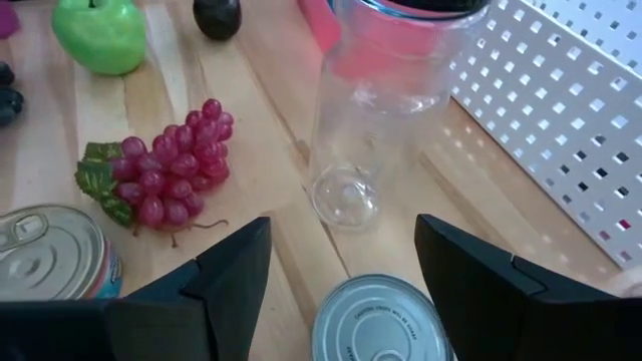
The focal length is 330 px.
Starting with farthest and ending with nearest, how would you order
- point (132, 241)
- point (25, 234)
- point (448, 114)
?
point (448, 114) > point (132, 241) > point (25, 234)

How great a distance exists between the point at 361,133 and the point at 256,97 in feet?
0.664

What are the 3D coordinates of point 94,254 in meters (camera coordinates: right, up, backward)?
(-0.138, -0.047, -0.199)

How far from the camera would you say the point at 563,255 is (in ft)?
0.909

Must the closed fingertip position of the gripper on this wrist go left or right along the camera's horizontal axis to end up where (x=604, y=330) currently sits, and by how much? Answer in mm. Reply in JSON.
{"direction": "right", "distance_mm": 29}

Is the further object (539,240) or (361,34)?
(539,240)

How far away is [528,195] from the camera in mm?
313

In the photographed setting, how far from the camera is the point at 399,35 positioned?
0.131 meters

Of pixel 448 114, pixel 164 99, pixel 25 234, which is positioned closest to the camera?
pixel 25 234

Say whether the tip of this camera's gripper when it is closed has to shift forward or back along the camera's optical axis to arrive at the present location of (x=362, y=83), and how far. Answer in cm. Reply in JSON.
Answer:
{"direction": "forward", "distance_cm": 4.8}

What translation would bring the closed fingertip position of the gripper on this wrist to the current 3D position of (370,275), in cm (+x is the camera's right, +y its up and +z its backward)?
(2.3, -4.6, -10.7)

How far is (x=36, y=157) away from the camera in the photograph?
282 mm

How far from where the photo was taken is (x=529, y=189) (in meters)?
0.317

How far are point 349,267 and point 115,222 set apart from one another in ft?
0.601

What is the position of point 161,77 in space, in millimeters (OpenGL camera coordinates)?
(-174, 111, -359)

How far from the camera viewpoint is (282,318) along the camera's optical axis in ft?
0.744

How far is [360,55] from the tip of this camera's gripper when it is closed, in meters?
0.084

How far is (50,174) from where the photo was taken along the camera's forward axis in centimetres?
27.4

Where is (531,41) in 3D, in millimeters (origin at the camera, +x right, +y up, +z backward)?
(185, 119, -283)

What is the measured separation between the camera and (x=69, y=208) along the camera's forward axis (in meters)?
0.214

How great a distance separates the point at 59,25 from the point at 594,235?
52.2 cm

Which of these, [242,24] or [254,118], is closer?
[254,118]

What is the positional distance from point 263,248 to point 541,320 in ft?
0.217

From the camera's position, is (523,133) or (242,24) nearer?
(523,133)

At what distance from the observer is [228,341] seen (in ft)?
0.226

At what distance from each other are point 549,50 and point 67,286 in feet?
1.275
